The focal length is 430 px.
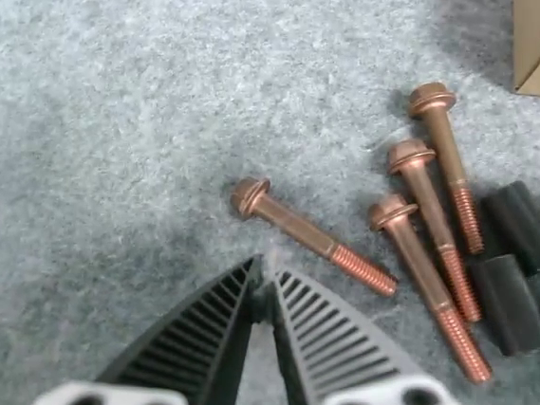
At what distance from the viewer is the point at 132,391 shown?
3.06 inches

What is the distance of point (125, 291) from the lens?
0.173 m

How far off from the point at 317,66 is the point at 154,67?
8.0 centimetres

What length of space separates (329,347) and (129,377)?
0.041 metres

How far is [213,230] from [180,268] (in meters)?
0.020

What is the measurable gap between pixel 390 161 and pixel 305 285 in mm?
81

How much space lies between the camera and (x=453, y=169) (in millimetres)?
171

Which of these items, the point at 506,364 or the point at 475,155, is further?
the point at 475,155

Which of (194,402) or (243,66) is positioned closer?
(194,402)

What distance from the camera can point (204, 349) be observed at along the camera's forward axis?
93 millimetres

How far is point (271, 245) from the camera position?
0.175 meters

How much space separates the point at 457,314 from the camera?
0.155 metres

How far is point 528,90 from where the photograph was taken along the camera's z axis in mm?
185

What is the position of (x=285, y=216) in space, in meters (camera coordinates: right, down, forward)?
(0.006, 0.006, 0.170)

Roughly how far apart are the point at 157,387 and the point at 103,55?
0.183 meters

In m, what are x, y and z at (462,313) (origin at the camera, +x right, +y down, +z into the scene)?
(0.071, 0.041, 0.157)

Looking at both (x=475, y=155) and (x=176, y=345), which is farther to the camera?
(x=475, y=155)

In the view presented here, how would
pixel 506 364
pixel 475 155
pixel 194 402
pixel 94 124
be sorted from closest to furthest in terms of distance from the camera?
pixel 194 402, pixel 506 364, pixel 475 155, pixel 94 124

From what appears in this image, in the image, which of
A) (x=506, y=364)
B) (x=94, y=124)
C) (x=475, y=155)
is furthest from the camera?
(x=94, y=124)

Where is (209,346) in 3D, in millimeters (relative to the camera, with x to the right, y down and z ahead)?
(-13, 32, 94)

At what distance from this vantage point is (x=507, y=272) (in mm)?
150

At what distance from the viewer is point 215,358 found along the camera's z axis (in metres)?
0.090

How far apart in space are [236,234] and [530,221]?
0.112 metres
